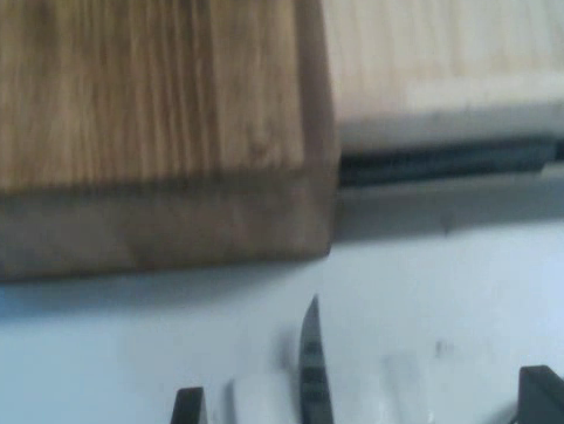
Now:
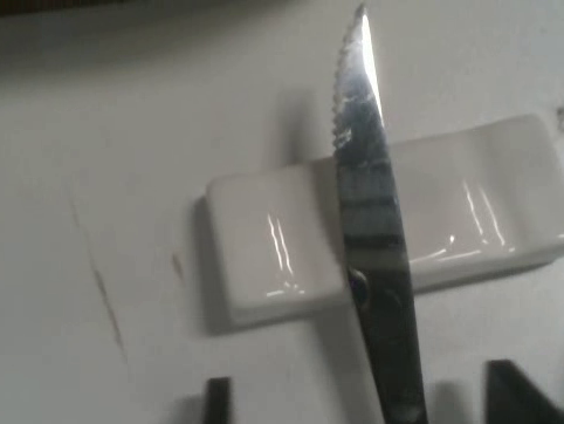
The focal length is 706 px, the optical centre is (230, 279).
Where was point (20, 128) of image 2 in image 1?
[138, 335]
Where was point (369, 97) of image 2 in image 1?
[318, 341]
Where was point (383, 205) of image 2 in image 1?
[324, 396]
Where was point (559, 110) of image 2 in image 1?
[438, 345]
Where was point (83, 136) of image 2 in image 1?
[171, 341]
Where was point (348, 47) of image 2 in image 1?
[310, 313]
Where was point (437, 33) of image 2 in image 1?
[370, 294]
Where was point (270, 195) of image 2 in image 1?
[266, 386]
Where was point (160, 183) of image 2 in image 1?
[210, 370]
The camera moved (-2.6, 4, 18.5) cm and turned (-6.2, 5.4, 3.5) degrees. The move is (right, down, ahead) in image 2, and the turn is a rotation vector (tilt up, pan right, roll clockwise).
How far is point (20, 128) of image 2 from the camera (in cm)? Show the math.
Match in image 1: (138, 335)
Lens distortion: small
Without the rotation = (138, 335) rotated by (6.2, -5.4, -3.5) degrees = (71, 266)
Parallax in y = 266 - 128 = 138 px
Pixels from centre = 266 - 279 = -13 px
Depth = (focal length * move down - pixels from centre * move ahead) / parallax = (706 * 4 - (-13) * 18.5) / 138 = (2824 - (-240.5)) / 138 = 3064.5 / 138 = 22.2 cm
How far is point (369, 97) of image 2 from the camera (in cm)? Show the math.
Match in image 1: (318, 341)
Lens distortion: small
Without the rotation = (318, 341) rotated by (6.2, -5.4, -3.5) degrees = (252, 261)
Parallax in y = 261 - 97 = 164 px
Pixels from centre = 261 - 279 = -18 px
Depth = (focal length * move down - pixels from centre * move ahead) / parallax = (706 * 4 - (-18) * 18.5) / 164 = (2824 - (-333)) / 164 = 3157 / 164 = 19.2 cm
